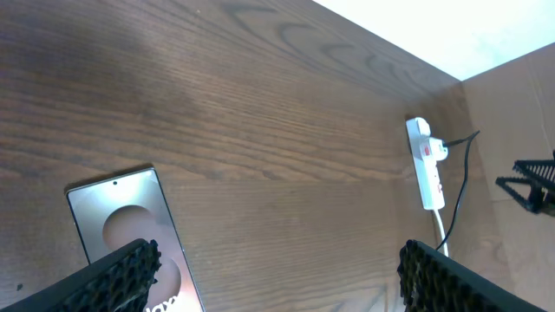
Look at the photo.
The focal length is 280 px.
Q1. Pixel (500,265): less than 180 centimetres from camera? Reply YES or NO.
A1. YES

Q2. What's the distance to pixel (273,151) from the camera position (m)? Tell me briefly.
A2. Looking through the camera, pixel (273,151) is about 0.395 metres away.

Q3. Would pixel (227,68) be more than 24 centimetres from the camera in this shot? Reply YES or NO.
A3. YES

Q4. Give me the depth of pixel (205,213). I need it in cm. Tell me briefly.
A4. Pixel (205,213) has a depth from the camera of 31.5 centimetres.

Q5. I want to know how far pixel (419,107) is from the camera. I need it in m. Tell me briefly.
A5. From where the picture was taken, pixel (419,107) is about 0.720 metres away.

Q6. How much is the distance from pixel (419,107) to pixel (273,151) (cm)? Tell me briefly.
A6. Measured in 3D, the distance from pixel (419,107) to pixel (273,151) is 50.4 centimetres.

